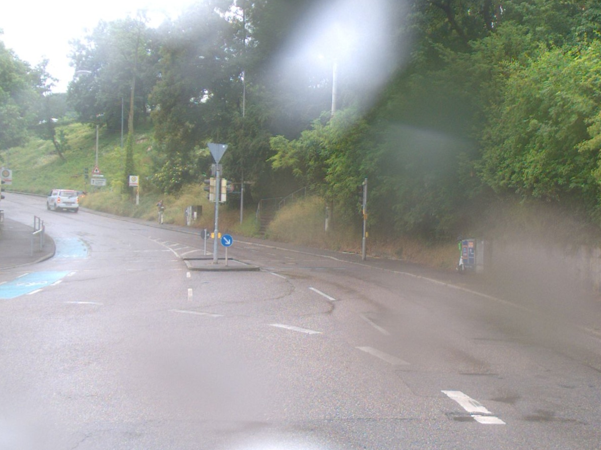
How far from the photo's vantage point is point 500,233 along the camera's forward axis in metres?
25.4

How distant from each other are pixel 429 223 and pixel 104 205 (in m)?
50.8

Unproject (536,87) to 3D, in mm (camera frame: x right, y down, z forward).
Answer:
(5743, -3186, 19244)

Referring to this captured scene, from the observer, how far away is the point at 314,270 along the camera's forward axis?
2842cm

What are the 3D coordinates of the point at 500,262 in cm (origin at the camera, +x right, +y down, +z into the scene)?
(651, 117, 2563)

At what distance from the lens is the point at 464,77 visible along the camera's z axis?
2621 centimetres

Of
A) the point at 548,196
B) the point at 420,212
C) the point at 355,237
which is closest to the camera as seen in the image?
the point at 548,196

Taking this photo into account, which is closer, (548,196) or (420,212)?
(548,196)

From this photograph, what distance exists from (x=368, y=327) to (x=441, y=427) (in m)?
6.86

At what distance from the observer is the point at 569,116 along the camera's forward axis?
1886 cm

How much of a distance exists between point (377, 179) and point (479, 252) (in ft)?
30.8

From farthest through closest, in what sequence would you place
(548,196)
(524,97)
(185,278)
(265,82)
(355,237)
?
(265,82), (355,237), (185,278), (548,196), (524,97)

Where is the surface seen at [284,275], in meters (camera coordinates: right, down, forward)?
(-0.49, 1.53, 25.58)

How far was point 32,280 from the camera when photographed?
24615mm

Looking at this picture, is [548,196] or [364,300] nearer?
[364,300]

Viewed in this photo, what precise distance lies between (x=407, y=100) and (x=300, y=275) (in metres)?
6.84

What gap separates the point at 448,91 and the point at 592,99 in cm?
881

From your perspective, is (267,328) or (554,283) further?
(554,283)

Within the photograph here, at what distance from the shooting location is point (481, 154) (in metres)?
24.8

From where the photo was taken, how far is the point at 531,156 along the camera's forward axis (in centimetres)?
1918

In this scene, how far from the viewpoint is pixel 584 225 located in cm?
1949

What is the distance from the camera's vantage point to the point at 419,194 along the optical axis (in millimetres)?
30857

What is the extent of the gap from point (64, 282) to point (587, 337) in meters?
16.1
